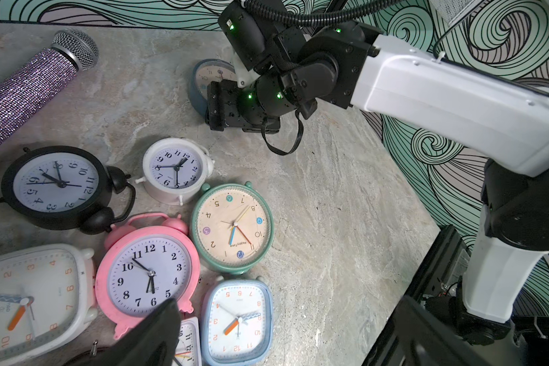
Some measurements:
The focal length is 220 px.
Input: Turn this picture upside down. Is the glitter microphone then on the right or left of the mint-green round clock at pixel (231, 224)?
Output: right
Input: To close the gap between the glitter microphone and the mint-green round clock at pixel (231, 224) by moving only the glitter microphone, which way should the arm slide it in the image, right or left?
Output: right
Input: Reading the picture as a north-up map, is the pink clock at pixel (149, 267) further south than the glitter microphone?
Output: yes
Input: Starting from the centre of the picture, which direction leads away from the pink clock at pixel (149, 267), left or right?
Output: right
